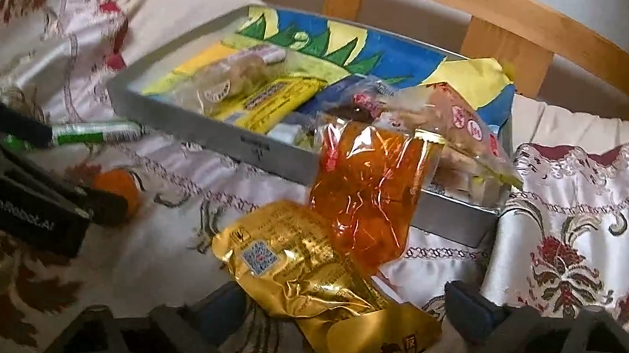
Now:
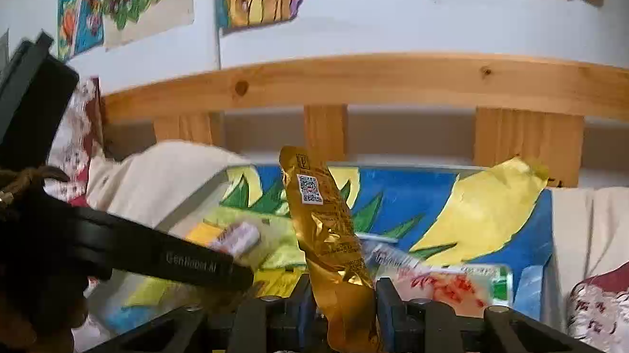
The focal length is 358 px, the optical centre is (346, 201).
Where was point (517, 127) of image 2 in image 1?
[499, 41]
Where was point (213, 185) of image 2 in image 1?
[234, 16]
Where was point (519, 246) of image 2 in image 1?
[483, 113]
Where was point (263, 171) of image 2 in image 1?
[282, 14]
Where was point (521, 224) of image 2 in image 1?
[487, 102]
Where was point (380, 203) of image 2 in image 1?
[379, 59]
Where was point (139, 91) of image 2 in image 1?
out of view
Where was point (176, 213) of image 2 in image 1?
[198, 30]
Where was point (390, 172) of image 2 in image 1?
[392, 40]
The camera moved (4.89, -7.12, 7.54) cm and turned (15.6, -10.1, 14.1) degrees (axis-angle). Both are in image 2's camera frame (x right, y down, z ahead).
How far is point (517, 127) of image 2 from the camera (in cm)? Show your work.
Match in image 1: (499, 41)
Lens distortion: too large to triangulate
Depth ≈ 32.3 cm
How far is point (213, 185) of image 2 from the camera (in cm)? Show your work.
Match in image 1: (234, 16)
Lens distortion: too large to triangulate
Depth ≈ 40.5 cm
